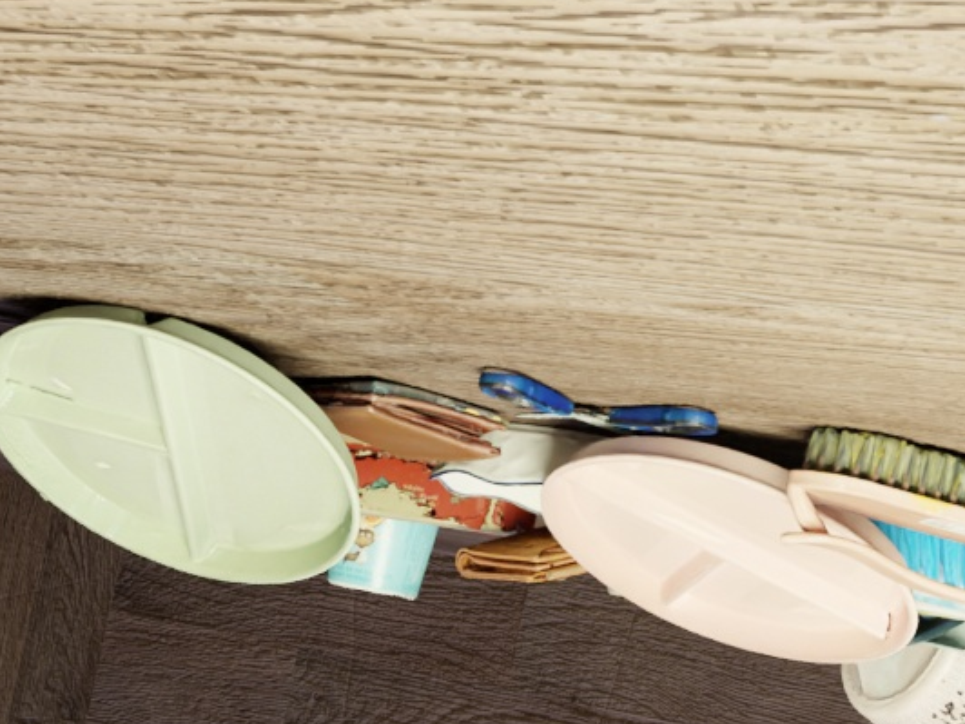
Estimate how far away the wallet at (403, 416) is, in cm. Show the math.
Opposite edges: (300, 380), (500, 430)
Physical size: about 12.7 cm
Apparent size = sqrt((500 - 300)^2 + (430 - 380)^2) = 206 px
Focal length: about 1660 px
Distance from the camera = focal length * physical size / apparent size = 1660 * 12.7 / 206 = 102.3 cm
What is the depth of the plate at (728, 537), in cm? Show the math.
Opposite edges: (540, 492), (917, 618)
Physical size: about 23.1 cm
Apparent size = sqrt((917 - 540)^2 + (618 - 492)^2) = 397 px
Distance from the camera = focal length * physical size / apparent size = 1660 * 23.1 / 397 = 96.6 cm
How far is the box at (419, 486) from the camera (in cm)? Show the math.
Opposite edges: (353, 461), (534, 523)
Physical size: about 15.0 cm
Apparent size = sqrt((534 - 353)^2 + (523 - 461)^2) = 191 px
Distance from the camera = focal length * physical size / apparent size = 1660 * 15.0 / 191 = 130.4 cm
